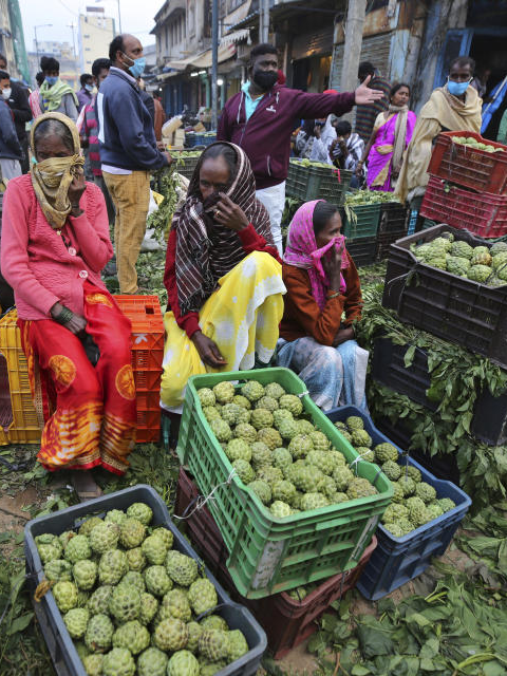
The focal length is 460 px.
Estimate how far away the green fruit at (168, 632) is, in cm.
204.5
